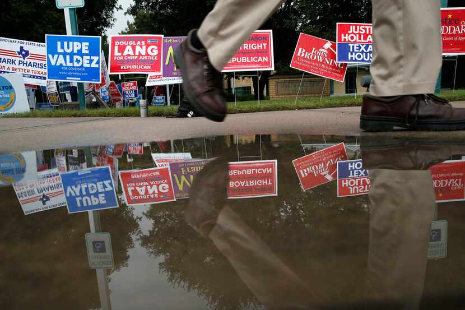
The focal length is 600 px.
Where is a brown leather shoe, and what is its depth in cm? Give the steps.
Position in the image: (201, 81)
Opposite edges: (184, 40), (219, 121)
Size in the image = √((219 − 184)² + (121 − 40)²) = 88 px
True size ≈ 25.6 cm
Distance from the camera = focal length × true size / size in the image = 600 × 25.6 / 88 = 174.5 cm
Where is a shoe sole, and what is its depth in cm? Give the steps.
Position in the image: (191, 96)
Opposite edges: (174, 51), (214, 121)
Size in the image = √((214 − 174)² + (121 − 51)²) = 81 px
True size ≈ 23.5 cm
Distance from the camera = focal length × true size / size in the image = 600 × 23.5 / 81 = 174.1 cm
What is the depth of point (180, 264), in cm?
111.1
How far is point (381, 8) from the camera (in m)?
1.967
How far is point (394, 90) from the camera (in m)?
2.011
